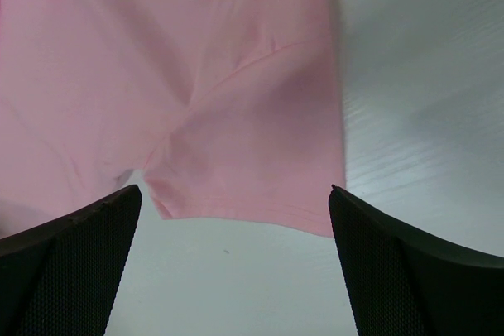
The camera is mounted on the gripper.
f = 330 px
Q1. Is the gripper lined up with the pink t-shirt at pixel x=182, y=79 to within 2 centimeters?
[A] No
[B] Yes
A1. A

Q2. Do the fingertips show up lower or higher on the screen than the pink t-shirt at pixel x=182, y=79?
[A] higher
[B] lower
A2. B

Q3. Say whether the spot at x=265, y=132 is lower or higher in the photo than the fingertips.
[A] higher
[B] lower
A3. A

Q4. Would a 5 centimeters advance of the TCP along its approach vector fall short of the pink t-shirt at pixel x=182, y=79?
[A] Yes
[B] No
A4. A

